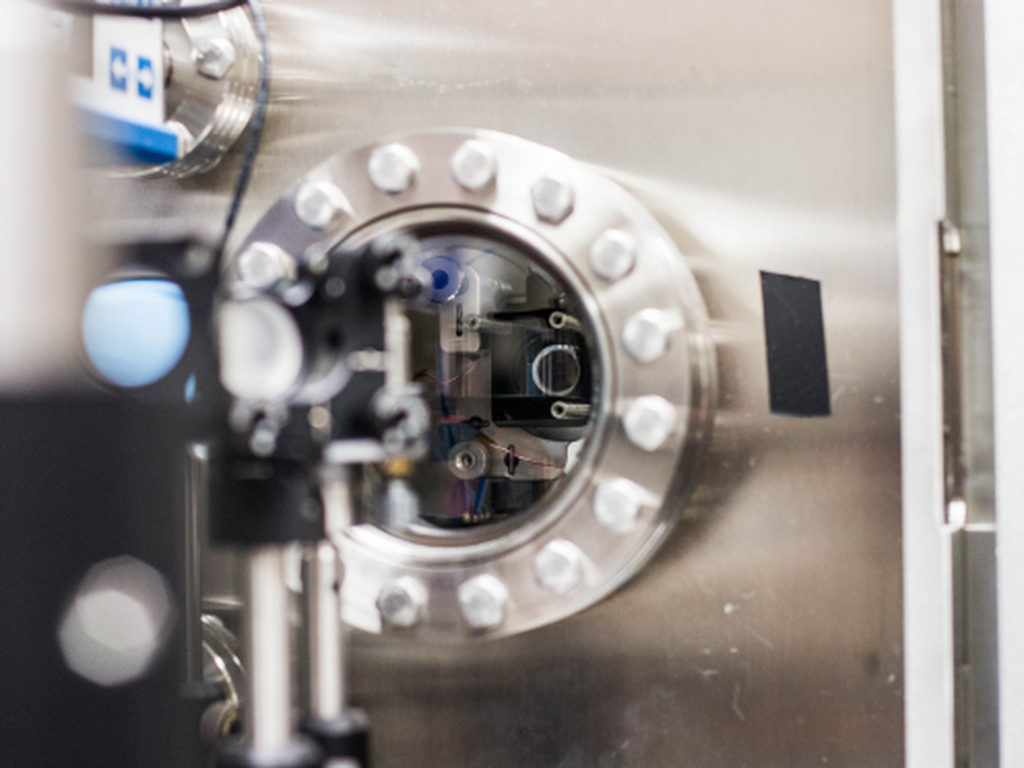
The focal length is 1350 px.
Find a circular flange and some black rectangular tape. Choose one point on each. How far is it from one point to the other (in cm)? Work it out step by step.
Circular flange: pixel (612, 453), depth ~ 42.5 cm
Black rectangular tape: pixel (795, 345), depth ~ 42.5 cm
Gap across the image ~ 6.7 cm
Depth gap = 42.5 - 42.5 = 0.0 cm
Total distance = sqrt(gap across the image**2 + depth gap**2) = sqrt(6.7**2 + 0.0**2) = 6.7 cm
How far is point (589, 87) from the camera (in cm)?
44.2
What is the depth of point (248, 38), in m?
0.468
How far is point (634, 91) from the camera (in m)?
0.438
